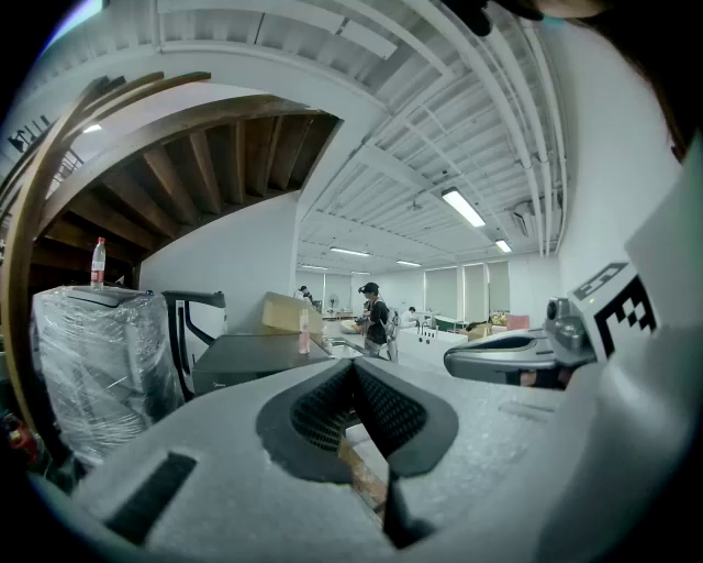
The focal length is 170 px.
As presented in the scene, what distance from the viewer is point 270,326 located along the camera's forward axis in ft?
4.04

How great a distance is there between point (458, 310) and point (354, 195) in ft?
16.70

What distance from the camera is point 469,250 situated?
169.79 inches

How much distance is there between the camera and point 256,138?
910 millimetres

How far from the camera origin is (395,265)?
19.175 feet

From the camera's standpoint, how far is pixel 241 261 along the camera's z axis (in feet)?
5.52

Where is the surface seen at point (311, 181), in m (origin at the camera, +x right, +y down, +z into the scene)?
(-0.463, -1.076, 1.707)

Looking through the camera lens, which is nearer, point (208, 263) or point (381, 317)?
point (208, 263)

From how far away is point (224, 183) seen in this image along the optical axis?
3.877 ft

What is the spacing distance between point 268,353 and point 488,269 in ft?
21.24

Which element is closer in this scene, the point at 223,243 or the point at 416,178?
the point at 223,243

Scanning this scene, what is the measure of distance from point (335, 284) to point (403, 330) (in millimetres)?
3062

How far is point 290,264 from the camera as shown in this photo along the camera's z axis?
205.0 cm

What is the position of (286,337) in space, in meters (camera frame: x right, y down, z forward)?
(-0.437, 0.399, 1.019)

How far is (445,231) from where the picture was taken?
11.130 feet

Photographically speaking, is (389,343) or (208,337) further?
(389,343)

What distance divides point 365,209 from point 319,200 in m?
0.99

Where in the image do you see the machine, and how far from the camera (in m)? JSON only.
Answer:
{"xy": [247, 357], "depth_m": 0.616}
